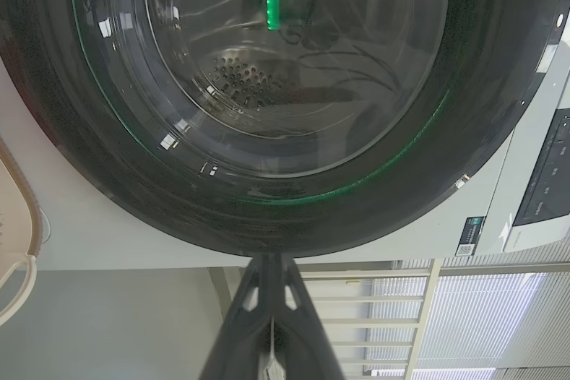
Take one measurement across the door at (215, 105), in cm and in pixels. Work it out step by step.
True size ≈ 43.5 cm
Endpoints: (32, 105), (529, 105)
Size in pixels = 529 - 32 = 497 px
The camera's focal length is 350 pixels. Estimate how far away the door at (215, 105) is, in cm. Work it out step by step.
Depth = focal length · true size / size in pixels = 350 · 43.5 / 497 = 30.6 cm
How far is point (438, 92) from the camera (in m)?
0.313
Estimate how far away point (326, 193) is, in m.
0.373
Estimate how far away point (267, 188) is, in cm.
38.1
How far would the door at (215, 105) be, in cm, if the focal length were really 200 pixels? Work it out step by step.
Depth = focal length · true size / size in pixels = 200 · 43.5 / 497 = 17.5 cm
